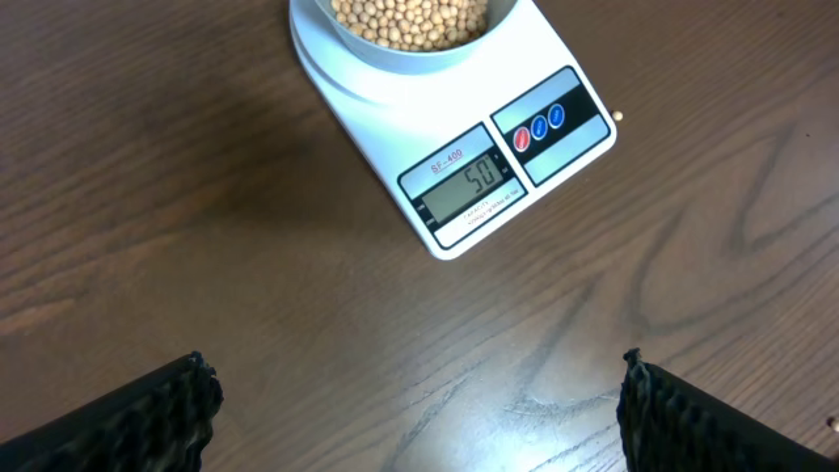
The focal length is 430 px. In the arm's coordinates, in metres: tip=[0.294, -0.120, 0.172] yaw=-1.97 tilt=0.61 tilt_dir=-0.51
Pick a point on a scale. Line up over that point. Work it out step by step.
Scale: pixel (476, 133)
Spot straight below the gripper: (397, 331)
Offset right in the image: about 0.047 m
Offset up in the image: about 0.126 m
Image right, in the arm's axes = (cos(yaw), sin(yaw)) = (cos(-1.97), sin(-1.97)) = (-0.389, -0.921)
Image up, in the arm's axes = (-sin(yaw), cos(yaw)) = (0.921, -0.389)
Move = offset right * image right + offset up * image up = 0.047 * (-0.389, -0.921) + 0.126 * (0.921, -0.389) = (0.098, -0.092) m
New position = tip + move = (0.294, -0.120) + (0.098, -0.092) = (0.392, -0.212) m
Distance to move = sqrt(0.098^2 + (-0.092)^2) = 0.134 m
Lined up before moving (within 0.02 m)? 0.134 >= 0.02, so no
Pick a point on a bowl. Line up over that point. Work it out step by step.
Bowl: pixel (395, 60)
Spot straight below the gripper: (397, 331)
Offset right in the image: about -0.007 m
Offset up in the image: about 0.142 m
Image right, in the arm's axes = (cos(yaw), sin(yaw)) = (cos(-1.97), sin(-1.97)) = (-0.389, -0.921)
Image up, in the arm's axes = (-sin(yaw), cos(yaw)) = (0.921, -0.389)
Move = offset right * image right + offset up * image up = -0.007 * (-0.389, -0.921) + 0.142 * (0.921, -0.389) = (0.134, -0.049) m
New position = tip + move = (0.294, -0.120) + (0.134, -0.049) = (0.428, -0.169) m
Distance to move = sqrt(0.134^2 + (-0.049)^2) = 0.143 m
Lined up before moving (within 0.02 m)? 0.143 >= 0.02, so no
